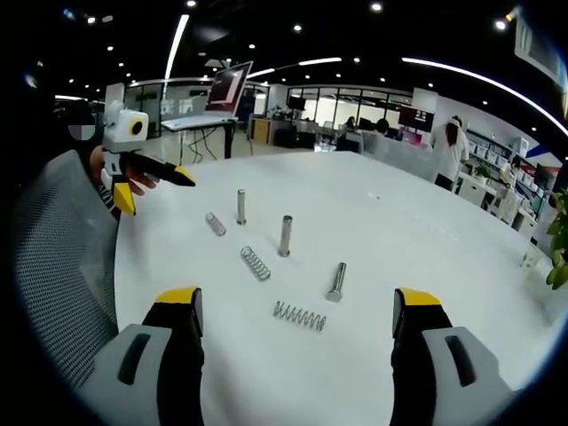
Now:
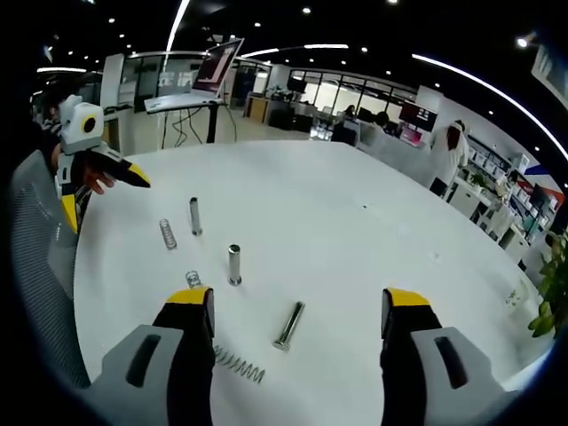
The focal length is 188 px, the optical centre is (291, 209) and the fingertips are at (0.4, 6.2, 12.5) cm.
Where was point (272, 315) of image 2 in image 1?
[321, 275]
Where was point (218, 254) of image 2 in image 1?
[265, 235]
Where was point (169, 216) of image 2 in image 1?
[213, 211]
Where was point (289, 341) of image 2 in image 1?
[340, 292]
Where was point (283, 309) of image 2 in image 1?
[329, 269]
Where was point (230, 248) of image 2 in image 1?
[284, 218]
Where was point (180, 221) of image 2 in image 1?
[223, 215]
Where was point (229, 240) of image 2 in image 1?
[271, 226]
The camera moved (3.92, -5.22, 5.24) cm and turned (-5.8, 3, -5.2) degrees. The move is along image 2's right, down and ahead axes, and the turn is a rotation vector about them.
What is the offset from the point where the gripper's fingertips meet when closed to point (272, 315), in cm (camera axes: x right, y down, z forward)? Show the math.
Match in image 1: (321, 275)
Lens distortion: too large to triangulate
Depth by eye ≈ 18.0 cm
Right of the camera ≈ -2.0 cm
Down from the camera ≈ 11.6 cm
Offset = (right, down, depth) - fingertips = (-2.0, 11.6, 18.0) - (0.4, 6.2, 12.5) = (-2.4, 5.4, 5.5) cm
Would the fingertips close on that exact spot? no
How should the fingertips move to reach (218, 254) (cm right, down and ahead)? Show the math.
Match in image 1: (265, 235)
Lens distortion: too large to triangulate
Depth by eye ≈ 23.3 cm
Right of the camera ≈ -9.7 cm
Down from the camera ≈ 6.0 cm
Offset = (right, down, depth) - fingertips = (-9.7, 6.0, 23.3) - (0.4, 6.2, 12.5) = (-10.1, -0.2, 10.8) cm
Would the fingertips close on that exact spot? no
